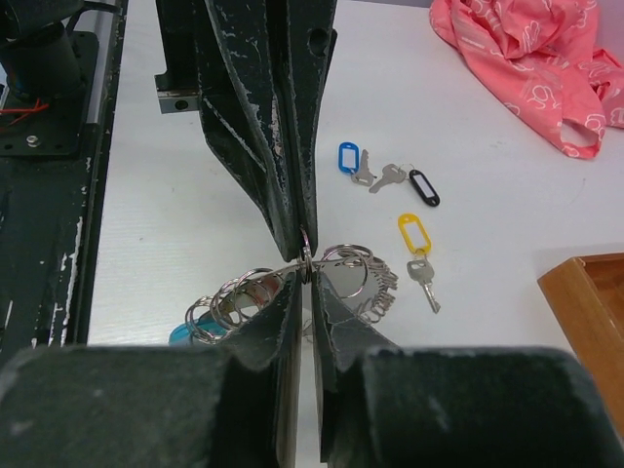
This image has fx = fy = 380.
Suppose the picture is rotated 360 degrees. Which side of the gripper would the yellow tag located at (x=408, y=219) then be on, right or left? Format: JSON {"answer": "right"}
Answer true or false: in the wrist camera view, the gripper is to the right of the blue tag located at (x=347, y=150). Format: JSON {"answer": "false"}
